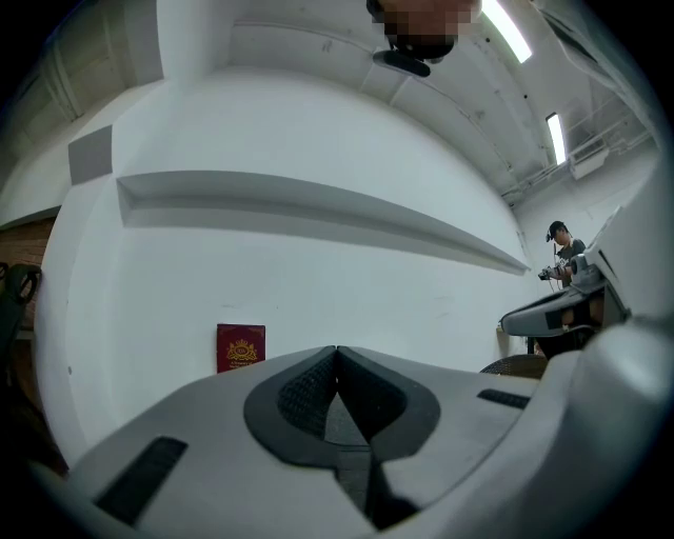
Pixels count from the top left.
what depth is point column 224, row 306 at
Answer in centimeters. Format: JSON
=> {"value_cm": 47.7}
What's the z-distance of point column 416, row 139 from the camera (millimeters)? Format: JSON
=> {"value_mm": 1080}
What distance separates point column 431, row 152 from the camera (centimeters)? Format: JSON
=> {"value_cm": 111.4}
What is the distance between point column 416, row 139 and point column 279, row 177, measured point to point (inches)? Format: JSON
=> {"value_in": 53.0}
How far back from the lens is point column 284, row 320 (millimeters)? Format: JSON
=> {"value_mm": 541}
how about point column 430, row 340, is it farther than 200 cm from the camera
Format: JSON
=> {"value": false}
